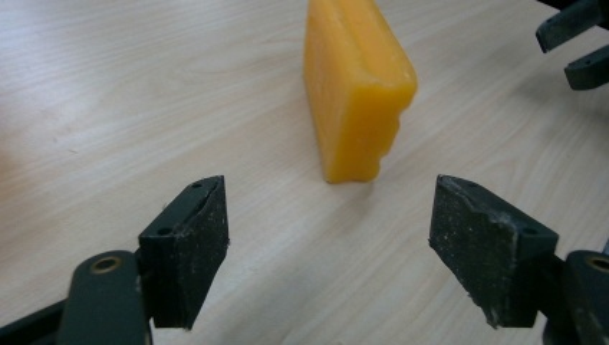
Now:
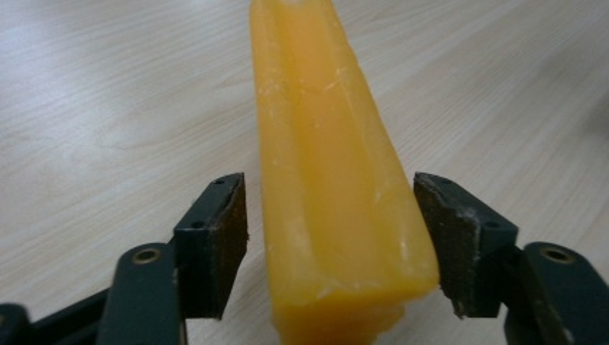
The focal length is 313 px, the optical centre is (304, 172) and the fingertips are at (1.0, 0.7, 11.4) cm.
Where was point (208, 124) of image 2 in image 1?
[260, 65]
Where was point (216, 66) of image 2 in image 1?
[262, 29]
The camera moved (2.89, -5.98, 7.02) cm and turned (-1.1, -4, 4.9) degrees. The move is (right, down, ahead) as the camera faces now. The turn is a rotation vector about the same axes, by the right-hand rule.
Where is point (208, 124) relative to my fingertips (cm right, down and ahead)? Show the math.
Same point in image 1: (260, 65)
Lens distortion: small
Without the rotation = (260, 65) rotated by (1.1, 4, -4.9) degrees = (273, 62)
Shift in x = 273 - 208 = 65 px
Pixels from centre = 273 - 304 = -31 px
Depth = (focal length · move right - pixels from centre · move ahead) / shift = (313 · 2.89 - (-31) · 7.02) / 65 = (904.57 - (-217.62)) / 65 = 1122.19 / 65 = 17.3 cm
Right of the camera = (x - centre x) · depth / focal length = (208 - 304) · 17.3 / 313 = -5.3 cm
Down from the camera = (y - centre y) · depth / focal length = (124 - 172) · 17.3 / 313 = -2.7 cm
From the fingertips = (right, down, depth) - fingertips = (-5.3, -2.7, 17.3) - (1.0, 0.7, 11.4) = (-6.3, -3.4, 5.9) cm
Between the fingers? no
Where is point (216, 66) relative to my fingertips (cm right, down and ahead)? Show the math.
Same point in image 1: (262, 29)
Lens distortion: small
Without the rotation = (262, 29) rotated by (1.1, 4, -4.9) degrees = (271, 26)
Shift in x = 271 - 216 = 55 px
Pixels from centre = 271 - 304 = -33 px
Depth = (focal length · move right - pixels from centre · move ahead) / shift = (313 · 2.89 - (-33) · 7.02) / 55 = (904.57 - (-231.66)) / 55 = 1136.23 / 55 = 20.7 cm
Right of the camera = (x - centre x) · depth / focal length = (216 - 304) · 20.7 / 313 = -5.8 cm
Down from the camera = (y - centre y) · depth / focal length = (66 - 172) · 20.7 / 313 = -7.0 cm
From the fingertips = (right, down, depth) - fingertips = (-5.8, -7.0, 20.7) - (1.0, 0.7, 11.4) = (-6.8, -7.7, 9.3) cm
Between the fingers? no
